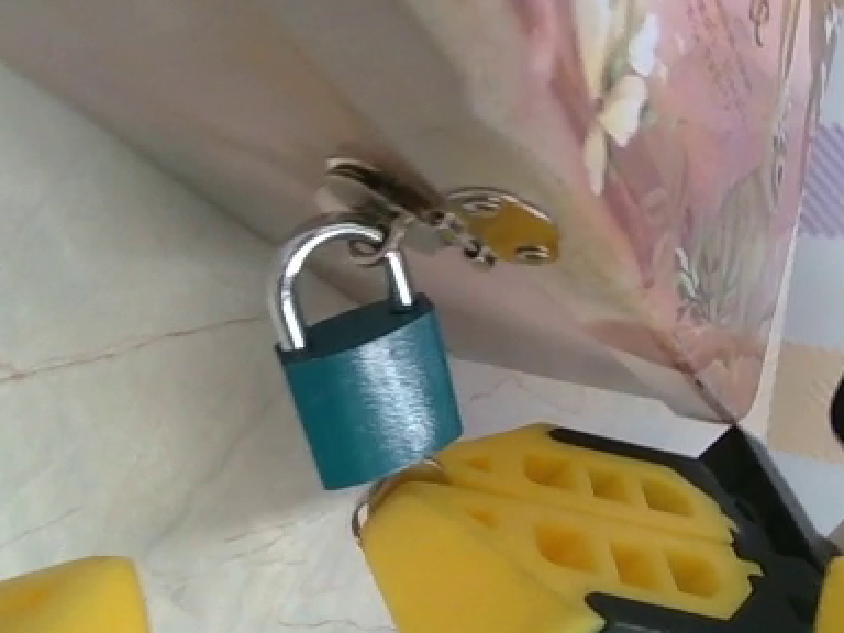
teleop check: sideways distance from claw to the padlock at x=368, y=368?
left by 0.6 inches

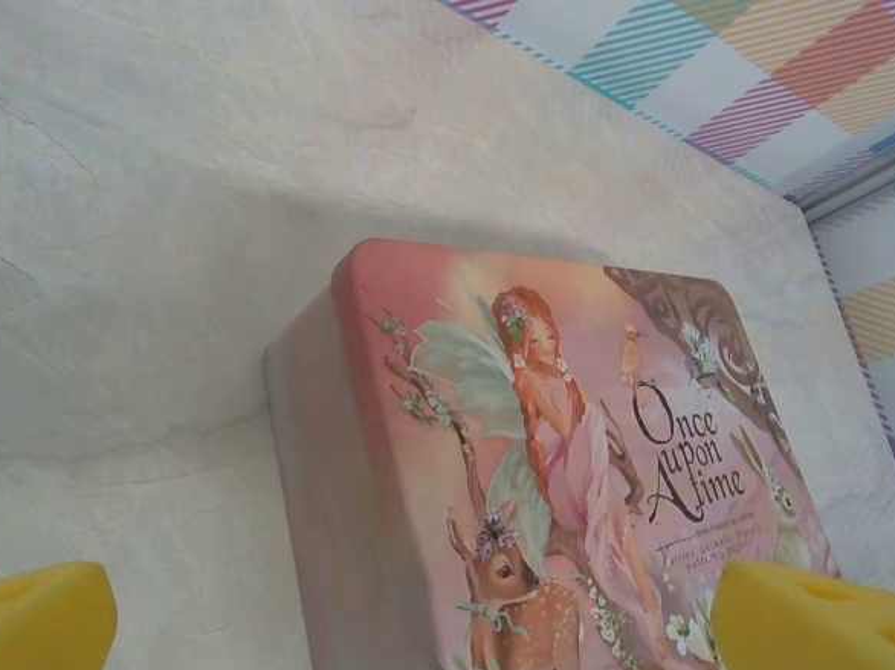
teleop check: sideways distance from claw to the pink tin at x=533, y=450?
right by 1.6 inches

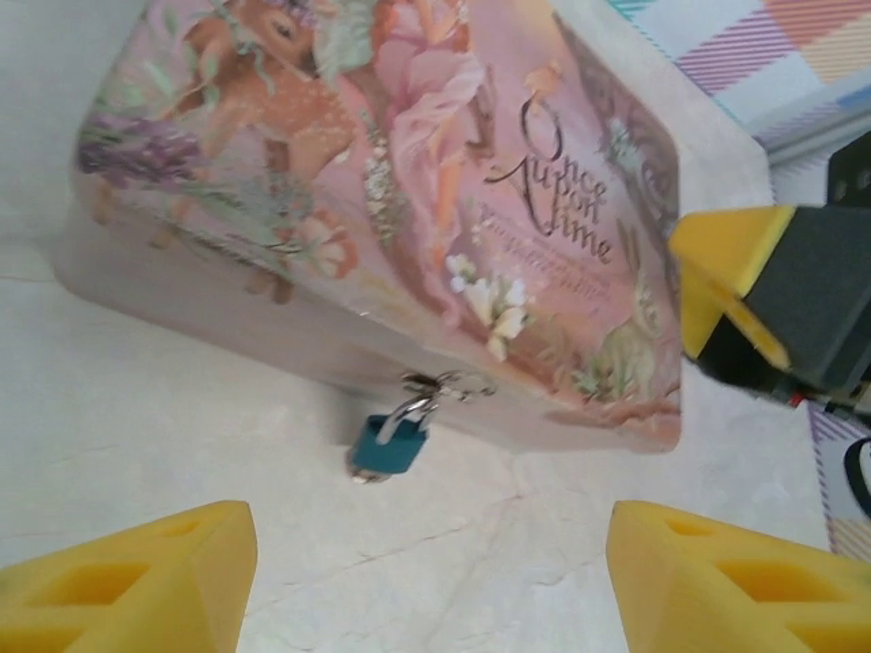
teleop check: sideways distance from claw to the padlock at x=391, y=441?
left by 0.6 inches

